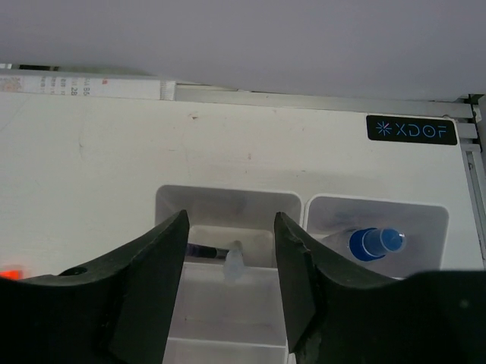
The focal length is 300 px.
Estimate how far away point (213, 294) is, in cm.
29.3
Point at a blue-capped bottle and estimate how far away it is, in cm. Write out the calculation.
Pixel: (370, 244)
Edges: (362, 229), (365, 261)
Span in the image = √((365 - 362)² + (261 - 229)²) = 32 px
Physical span ≈ 2.3 cm
Depth = focal length × physical span / span in the image = 300 × 2.3 / 32 = 21.6 cm
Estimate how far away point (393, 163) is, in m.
0.347
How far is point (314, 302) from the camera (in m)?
0.074
